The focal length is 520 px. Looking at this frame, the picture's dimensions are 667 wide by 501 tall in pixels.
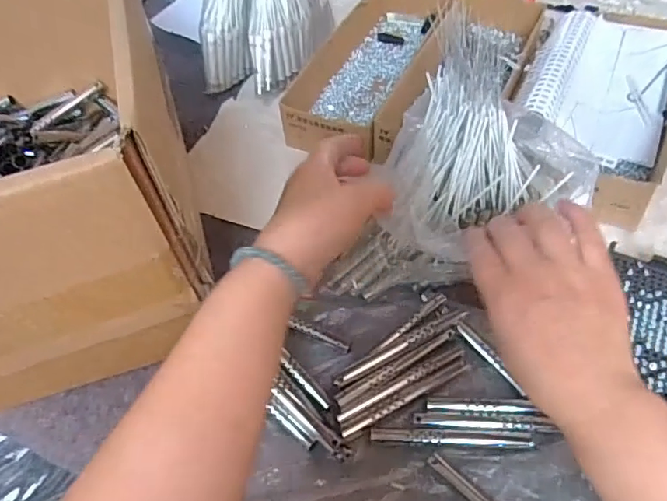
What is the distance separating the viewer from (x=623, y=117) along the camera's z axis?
0.529 meters

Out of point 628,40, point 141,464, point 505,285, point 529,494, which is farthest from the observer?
point 628,40

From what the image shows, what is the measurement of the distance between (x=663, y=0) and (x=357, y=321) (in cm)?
68.4

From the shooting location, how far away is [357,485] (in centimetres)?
35.3

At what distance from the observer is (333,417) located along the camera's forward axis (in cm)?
37.5

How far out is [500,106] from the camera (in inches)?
16.28

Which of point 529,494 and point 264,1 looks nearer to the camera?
point 529,494

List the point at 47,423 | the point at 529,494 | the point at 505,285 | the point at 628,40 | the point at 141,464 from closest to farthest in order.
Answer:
the point at 141,464
the point at 505,285
the point at 529,494
the point at 47,423
the point at 628,40

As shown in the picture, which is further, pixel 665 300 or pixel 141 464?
pixel 665 300

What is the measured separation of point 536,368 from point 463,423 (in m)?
0.101

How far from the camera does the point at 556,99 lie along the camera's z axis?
526 mm

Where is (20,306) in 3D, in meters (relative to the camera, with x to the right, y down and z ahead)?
(-0.185, 0.033, 0.318)

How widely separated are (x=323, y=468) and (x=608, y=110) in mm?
455

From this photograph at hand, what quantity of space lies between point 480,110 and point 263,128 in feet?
0.943

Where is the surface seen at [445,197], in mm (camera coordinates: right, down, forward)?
(90, -43, 415)

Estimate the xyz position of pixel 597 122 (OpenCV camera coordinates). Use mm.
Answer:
(273, -132, 529)

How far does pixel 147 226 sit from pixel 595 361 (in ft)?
0.847

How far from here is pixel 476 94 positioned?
1.363 feet

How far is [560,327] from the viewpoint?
0.285 m

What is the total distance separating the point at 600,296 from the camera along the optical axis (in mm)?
288

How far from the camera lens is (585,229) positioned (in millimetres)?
304

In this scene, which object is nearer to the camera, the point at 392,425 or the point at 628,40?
the point at 392,425

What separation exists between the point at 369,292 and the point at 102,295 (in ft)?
0.660
